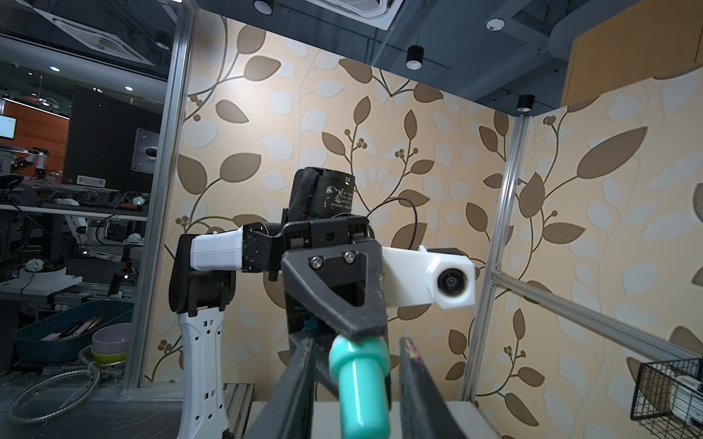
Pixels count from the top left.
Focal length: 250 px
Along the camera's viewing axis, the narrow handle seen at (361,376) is 0.097 m out.
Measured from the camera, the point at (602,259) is 0.575 m away.
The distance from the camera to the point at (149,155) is 0.728 m.
